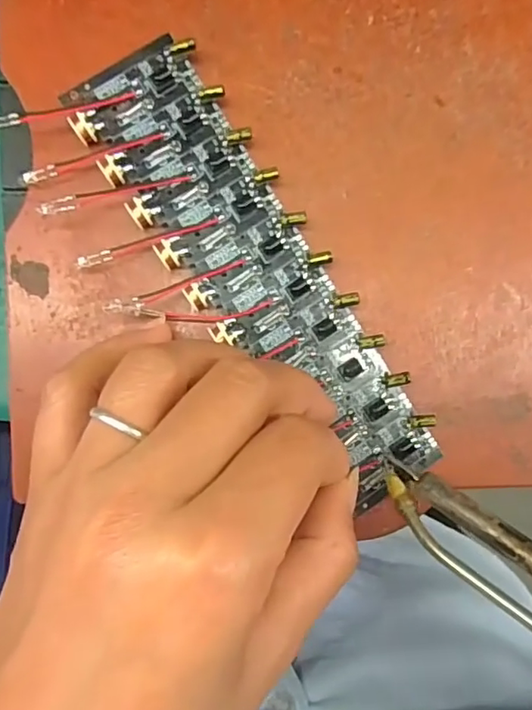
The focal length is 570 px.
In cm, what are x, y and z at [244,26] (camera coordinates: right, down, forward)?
(-0.7, -10.8, 19.7)

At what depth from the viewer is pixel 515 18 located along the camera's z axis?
7.86 inches

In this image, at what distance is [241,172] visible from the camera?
0.192 metres

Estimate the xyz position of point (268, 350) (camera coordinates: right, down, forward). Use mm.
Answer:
(1, -1, 188)

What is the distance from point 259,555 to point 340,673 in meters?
0.187

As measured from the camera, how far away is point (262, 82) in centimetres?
19.7

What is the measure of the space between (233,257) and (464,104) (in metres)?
0.095

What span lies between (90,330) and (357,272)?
0.300ft

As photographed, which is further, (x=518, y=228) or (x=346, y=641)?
(x=346, y=641)

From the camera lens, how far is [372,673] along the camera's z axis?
269mm

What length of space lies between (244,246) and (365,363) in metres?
0.056

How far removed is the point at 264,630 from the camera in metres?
0.140

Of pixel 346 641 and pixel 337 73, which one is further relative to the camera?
pixel 346 641

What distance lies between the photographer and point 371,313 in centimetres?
19.5

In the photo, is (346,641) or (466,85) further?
(346,641)

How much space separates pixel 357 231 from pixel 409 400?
0.060 m

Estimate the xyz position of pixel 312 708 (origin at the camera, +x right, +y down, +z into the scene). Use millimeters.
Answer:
(21, 162, 252)

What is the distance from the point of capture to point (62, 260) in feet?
0.632

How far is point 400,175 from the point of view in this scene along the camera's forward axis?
19.7 centimetres

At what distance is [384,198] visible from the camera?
19.7 centimetres
